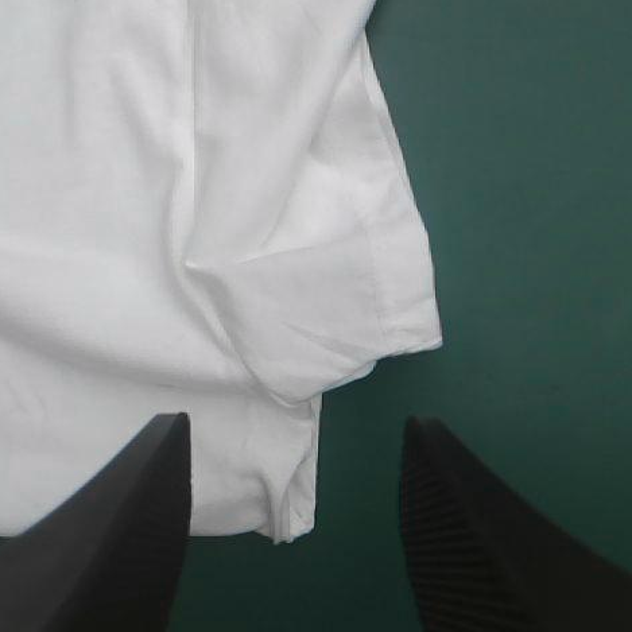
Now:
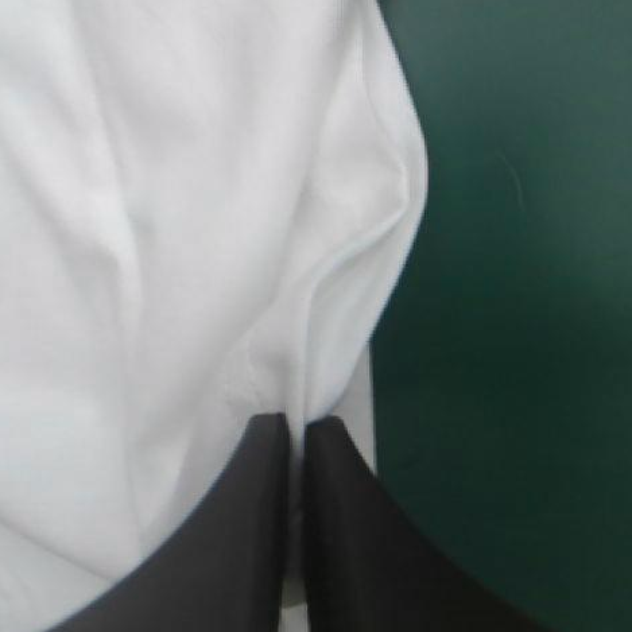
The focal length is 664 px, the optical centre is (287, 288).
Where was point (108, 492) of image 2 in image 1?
[158, 327]
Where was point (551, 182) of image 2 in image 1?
[452, 159]
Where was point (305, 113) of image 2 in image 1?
[326, 102]
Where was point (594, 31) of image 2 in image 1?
[479, 84]
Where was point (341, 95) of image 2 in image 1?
[347, 96]
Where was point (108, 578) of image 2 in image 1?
[144, 391]
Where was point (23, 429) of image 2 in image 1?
[100, 283]
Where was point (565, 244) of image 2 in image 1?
[456, 194]
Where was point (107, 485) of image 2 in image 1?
[157, 322]
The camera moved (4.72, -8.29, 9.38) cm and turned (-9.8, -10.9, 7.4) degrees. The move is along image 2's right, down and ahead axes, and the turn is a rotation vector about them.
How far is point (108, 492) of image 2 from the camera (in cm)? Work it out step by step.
Same point in image 1: (158, 327)
Lens distortion: small
Without the rotation = (158, 327) rotated by (9.8, 10.9, -7.4) degrees = (284, 221)
Parallax in y = 221 - 492 = -271 px
Pixels from centre = 221 - 288 = -67 px
Depth = (focal length * move down - pixels from centre * move ahead) / parallax = (664 * (-8.29) - (-67) * 9.38) / (-271) = (-5504.56 - (-628.46)) / (-271) = -4876.1 / (-271) = 18.0 cm
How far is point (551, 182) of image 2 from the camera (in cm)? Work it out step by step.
Same point in image 1: (452, 159)
Lens distortion: small
Without the rotation = (452, 159) rotated by (9.8, 10.9, -7.4) degrees = (579, -10)
Parallax in y = -10 - 182 = -192 px
Pixels from centre = -10 - 288 = -298 px
Depth = (focal length * move down - pixels from centre * move ahead) / parallax = (664 * (-8.29) - (-298) * 9.38) / (-192) = (-5504.56 - (-2795.24)) / (-192) = -2709.32 / (-192) = 14.1 cm
